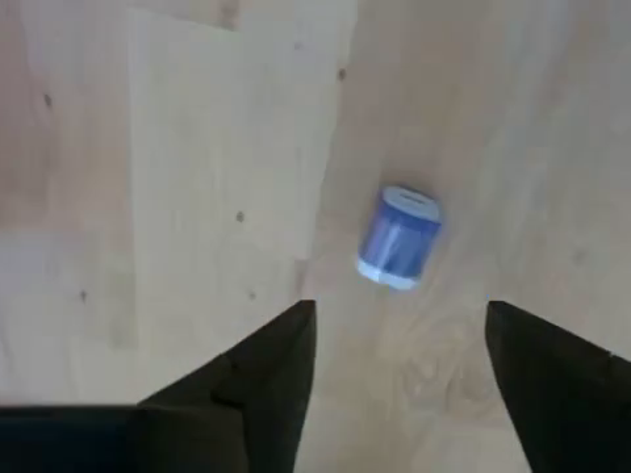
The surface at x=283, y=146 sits 19.7 cm from the camera.
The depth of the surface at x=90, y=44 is 19.3 cm.
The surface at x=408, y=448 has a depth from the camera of 29.7 cm.
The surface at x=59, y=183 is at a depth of 23.6 cm.
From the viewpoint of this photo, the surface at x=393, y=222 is 18.4 cm away.
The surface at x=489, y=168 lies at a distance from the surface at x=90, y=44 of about 18.0 cm.
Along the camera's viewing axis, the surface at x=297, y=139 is 19.4 cm out.
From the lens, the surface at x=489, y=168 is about 18.0 cm away.
